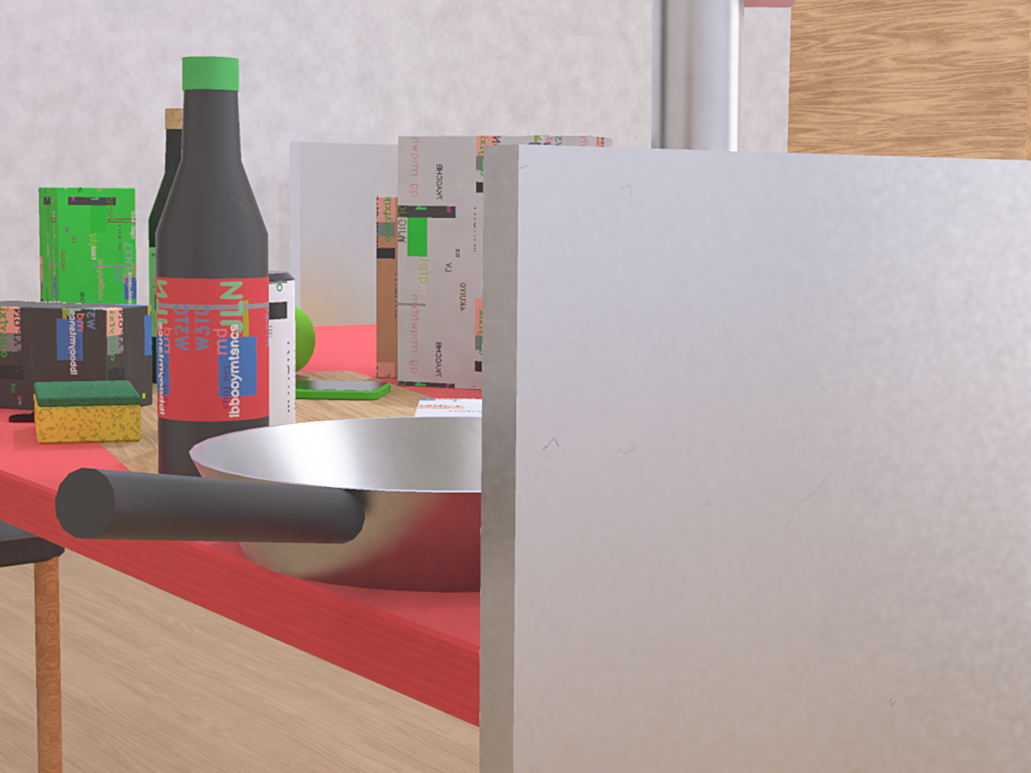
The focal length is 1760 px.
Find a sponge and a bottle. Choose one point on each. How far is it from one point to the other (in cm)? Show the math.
Sponge: pixel (87, 412), depth ≈ 112.3 cm
Bottle: pixel (210, 278), depth ≈ 92.1 cm
Difference in the image plane ≈ 13.5 cm
Depth difference = 112.3 - 92.1 = 20.2 cm
Straight-line distance = √(difference in the image plane² + depth difference²) = √(13.5² + 20.2²) = 24.3 cm
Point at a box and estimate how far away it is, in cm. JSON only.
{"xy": [72, 347], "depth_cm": 128.1}
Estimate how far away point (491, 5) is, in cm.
518.5
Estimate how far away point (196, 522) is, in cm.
57.6
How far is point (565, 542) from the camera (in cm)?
59.7
